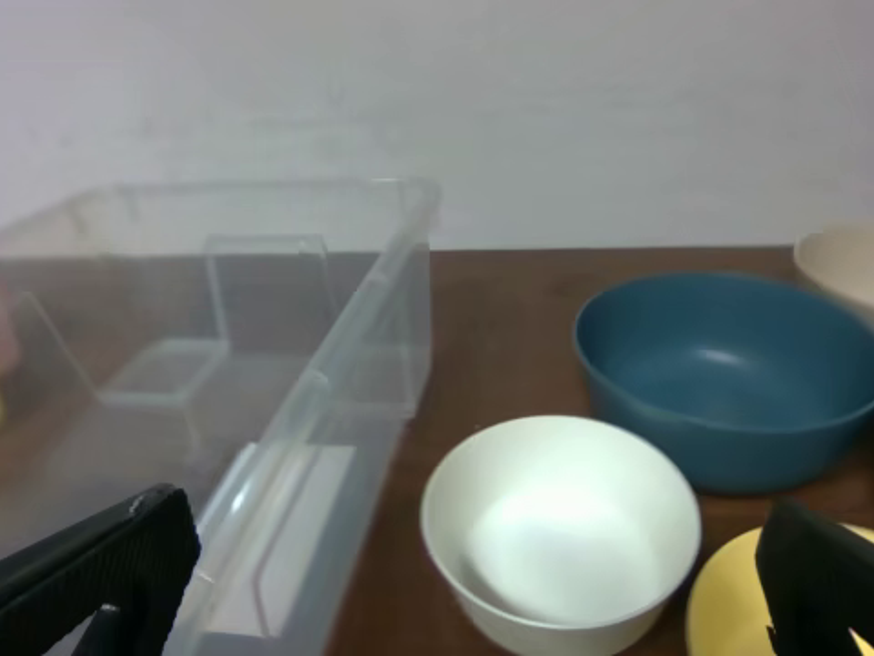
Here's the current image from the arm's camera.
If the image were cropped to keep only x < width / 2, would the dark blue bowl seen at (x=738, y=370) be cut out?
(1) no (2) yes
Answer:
(2) yes
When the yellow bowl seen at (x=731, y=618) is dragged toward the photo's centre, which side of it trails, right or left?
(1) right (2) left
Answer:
(1) right
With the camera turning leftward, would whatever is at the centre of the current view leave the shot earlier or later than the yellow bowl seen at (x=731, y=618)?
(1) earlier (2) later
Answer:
(2) later
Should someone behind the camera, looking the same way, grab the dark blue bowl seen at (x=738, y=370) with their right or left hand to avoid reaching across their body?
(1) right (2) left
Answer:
(1) right
